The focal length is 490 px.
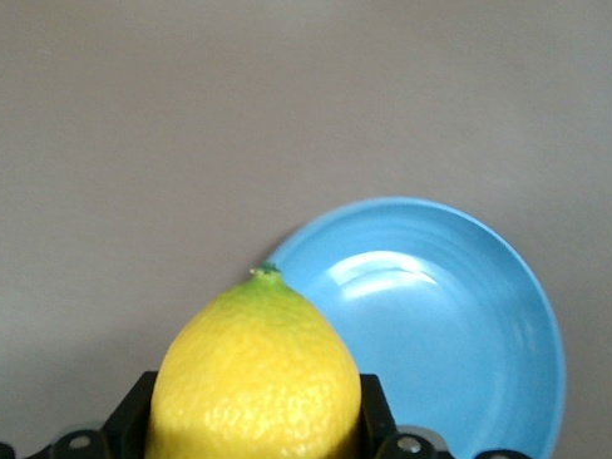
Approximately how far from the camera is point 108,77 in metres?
0.286

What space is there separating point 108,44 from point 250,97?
0.091 m

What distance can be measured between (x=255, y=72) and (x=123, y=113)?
0.085 metres

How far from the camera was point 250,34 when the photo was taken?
0.307 metres

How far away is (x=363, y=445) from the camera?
0.131m

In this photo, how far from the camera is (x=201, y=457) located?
0.382ft

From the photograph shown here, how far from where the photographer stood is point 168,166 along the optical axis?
28.7 centimetres

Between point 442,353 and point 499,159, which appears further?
point 499,159

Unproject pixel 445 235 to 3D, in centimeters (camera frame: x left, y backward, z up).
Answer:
(-8.5, -29.8, -0.3)

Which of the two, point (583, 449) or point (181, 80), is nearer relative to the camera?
point (181, 80)

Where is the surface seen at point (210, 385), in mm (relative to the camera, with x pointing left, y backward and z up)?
(24, -122, -39)

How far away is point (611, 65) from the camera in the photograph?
0.359m

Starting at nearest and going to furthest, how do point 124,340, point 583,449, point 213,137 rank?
point 124,340 < point 213,137 < point 583,449

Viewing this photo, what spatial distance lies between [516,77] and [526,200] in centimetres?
8.7

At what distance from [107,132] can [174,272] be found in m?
0.092

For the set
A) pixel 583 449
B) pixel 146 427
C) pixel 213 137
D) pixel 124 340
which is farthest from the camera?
pixel 583 449

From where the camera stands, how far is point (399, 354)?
0.293m

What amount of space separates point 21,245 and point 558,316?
336mm

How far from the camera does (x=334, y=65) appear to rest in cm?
31.6

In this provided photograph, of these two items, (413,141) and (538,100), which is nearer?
(413,141)

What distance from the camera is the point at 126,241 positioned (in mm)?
278

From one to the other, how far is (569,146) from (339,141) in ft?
0.548

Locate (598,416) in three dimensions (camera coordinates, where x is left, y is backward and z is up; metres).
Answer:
(-0.192, -0.324, -0.123)
